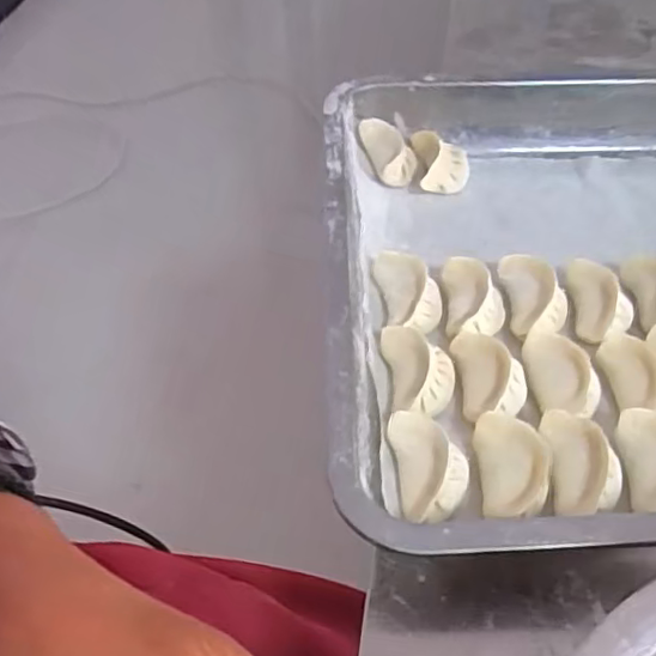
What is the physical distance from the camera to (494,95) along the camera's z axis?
506mm

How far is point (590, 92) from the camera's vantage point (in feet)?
1.616

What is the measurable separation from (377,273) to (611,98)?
0.227 metres

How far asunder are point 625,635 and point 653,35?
602 millimetres

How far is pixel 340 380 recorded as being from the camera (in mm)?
317

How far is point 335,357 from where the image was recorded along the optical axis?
0.341 m

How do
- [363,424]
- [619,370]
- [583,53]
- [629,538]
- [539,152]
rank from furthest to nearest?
[583,53], [539,152], [619,370], [363,424], [629,538]

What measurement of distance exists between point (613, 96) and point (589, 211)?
3.68 inches

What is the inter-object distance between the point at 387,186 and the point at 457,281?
0.114 metres

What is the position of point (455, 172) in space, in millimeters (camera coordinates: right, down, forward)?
(86, -102, 471)

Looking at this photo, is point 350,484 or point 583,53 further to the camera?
point 583,53

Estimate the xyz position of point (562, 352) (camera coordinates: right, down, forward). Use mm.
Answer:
(119, 12, 353)

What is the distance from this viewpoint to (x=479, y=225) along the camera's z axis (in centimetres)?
44.7

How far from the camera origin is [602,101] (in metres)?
0.493

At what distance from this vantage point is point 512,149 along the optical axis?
50.5 cm

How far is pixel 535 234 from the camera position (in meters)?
0.450

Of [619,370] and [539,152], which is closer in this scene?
[619,370]

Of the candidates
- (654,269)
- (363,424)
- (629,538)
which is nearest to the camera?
(629,538)

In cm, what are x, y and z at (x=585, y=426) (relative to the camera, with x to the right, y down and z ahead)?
(12.0, 4.6, 32.1)

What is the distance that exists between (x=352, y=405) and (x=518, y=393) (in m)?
0.092

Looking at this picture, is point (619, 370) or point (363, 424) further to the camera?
point (619, 370)

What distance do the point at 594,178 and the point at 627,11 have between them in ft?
0.865

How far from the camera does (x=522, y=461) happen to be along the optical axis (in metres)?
0.313
